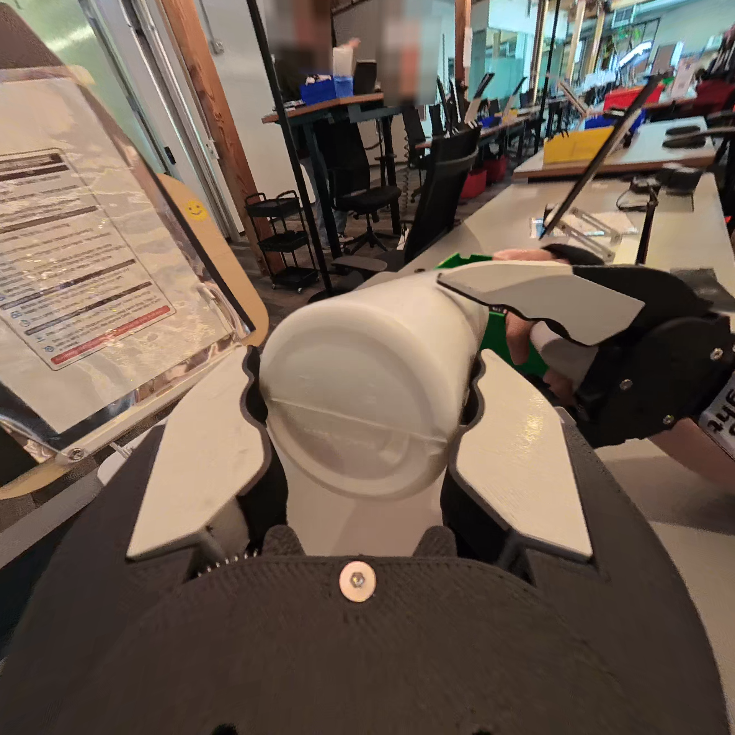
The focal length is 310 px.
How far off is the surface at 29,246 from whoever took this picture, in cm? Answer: It's about 28.6 cm away.
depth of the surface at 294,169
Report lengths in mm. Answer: Looks like 1770 mm.
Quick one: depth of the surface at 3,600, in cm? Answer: It's 33.5 cm away.
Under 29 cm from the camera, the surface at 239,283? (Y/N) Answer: N
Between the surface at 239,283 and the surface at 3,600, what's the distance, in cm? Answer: Just about 43.9 cm.
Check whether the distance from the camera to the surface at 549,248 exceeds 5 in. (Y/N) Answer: Y
